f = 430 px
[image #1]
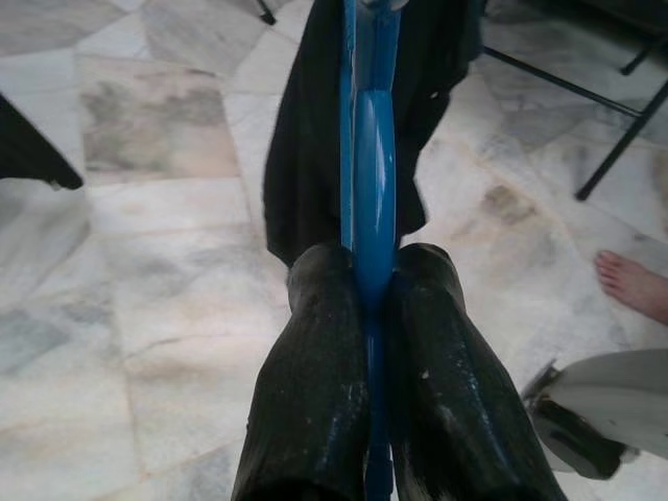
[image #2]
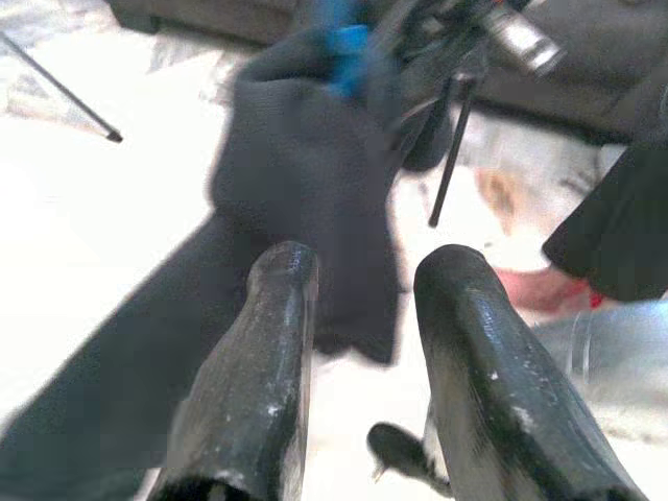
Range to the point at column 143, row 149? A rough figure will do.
102 centimeters.

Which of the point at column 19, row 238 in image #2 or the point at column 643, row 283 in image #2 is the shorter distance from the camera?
The point at column 643, row 283 in image #2.

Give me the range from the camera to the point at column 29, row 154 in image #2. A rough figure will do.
98 centimeters.

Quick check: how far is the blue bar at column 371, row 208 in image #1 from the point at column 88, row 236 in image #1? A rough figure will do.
86 centimeters.

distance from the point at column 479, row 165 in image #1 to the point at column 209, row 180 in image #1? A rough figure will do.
57 centimeters.

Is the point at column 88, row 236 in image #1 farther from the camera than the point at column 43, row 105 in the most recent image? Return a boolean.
False

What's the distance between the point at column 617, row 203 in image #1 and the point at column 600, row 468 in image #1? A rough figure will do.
74 centimeters.

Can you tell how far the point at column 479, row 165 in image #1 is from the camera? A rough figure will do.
91 centimeters.

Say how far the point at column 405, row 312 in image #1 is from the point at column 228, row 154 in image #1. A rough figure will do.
86 centimeters.

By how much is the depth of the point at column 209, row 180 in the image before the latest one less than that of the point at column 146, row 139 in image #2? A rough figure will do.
19 centimeters.

